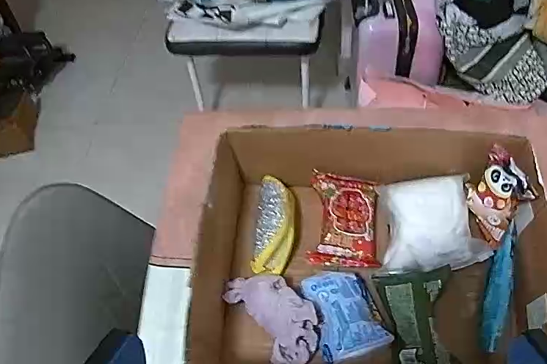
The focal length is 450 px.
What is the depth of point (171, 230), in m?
0.538
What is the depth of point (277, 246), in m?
0.482
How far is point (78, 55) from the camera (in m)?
1.778
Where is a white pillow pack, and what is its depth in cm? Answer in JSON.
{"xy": [424, 215], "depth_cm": 47.5}
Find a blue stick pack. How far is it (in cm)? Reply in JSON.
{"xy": [498, 296], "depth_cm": 44.5}
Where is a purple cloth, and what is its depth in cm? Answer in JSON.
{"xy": [280, 318], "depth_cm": 43.5}
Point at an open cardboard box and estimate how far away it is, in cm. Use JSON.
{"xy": [203, 289], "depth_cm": 41.1}
